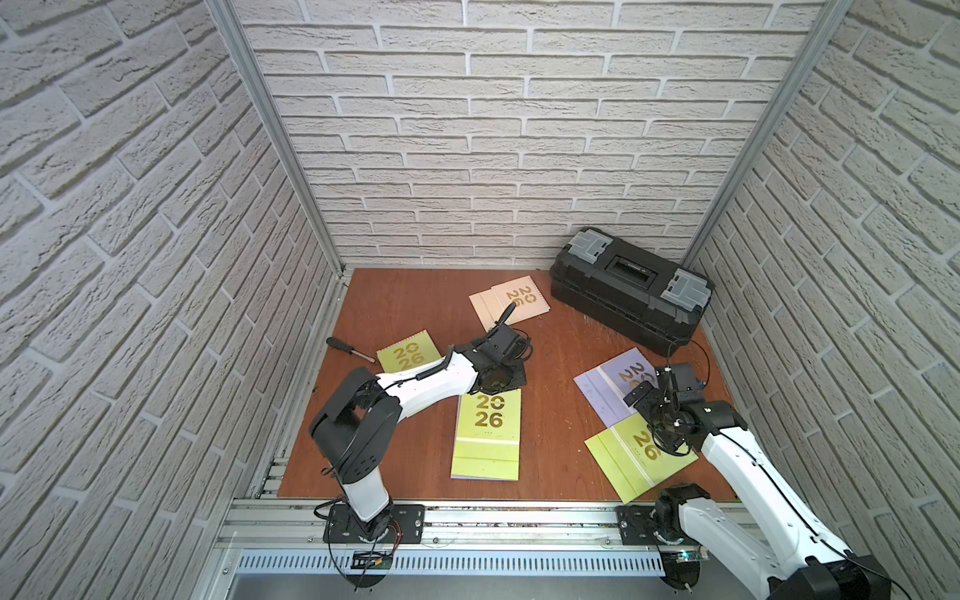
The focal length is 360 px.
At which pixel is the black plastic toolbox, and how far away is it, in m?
(653, 301), 0.928 m
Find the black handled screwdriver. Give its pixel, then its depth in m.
(335, 342), 1.024 m
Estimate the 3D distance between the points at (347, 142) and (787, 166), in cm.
107.1
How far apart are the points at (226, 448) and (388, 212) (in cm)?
72.1
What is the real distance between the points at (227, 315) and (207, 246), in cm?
14.6
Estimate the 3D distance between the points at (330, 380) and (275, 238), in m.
0.392
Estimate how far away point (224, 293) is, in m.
0.737
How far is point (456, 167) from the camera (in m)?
0.997
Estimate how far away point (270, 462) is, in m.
0.870
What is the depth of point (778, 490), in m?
0.469
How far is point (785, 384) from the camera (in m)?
0.837
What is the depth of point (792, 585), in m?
0.407
